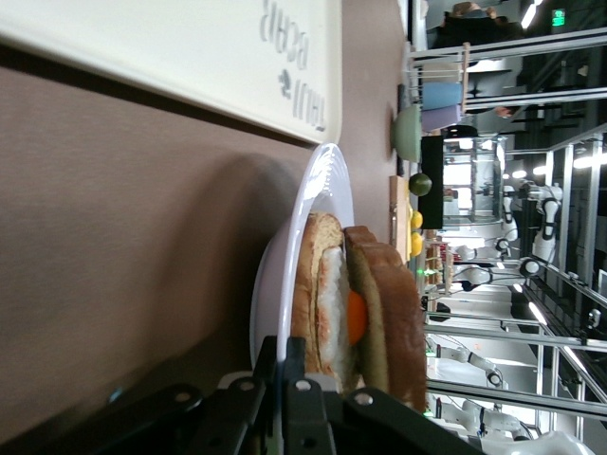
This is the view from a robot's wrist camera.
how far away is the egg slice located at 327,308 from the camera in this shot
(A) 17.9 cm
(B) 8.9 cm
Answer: A
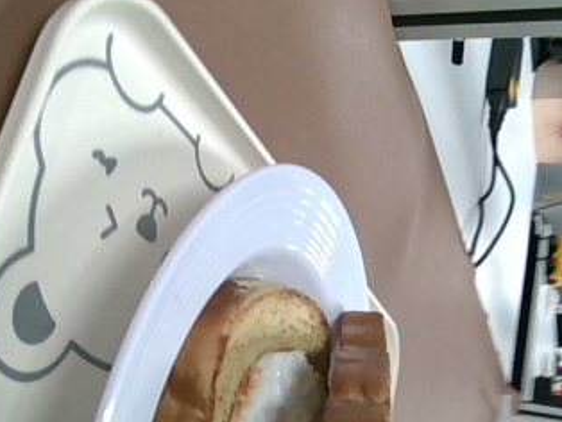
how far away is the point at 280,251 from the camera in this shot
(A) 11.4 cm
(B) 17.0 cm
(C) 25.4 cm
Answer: C
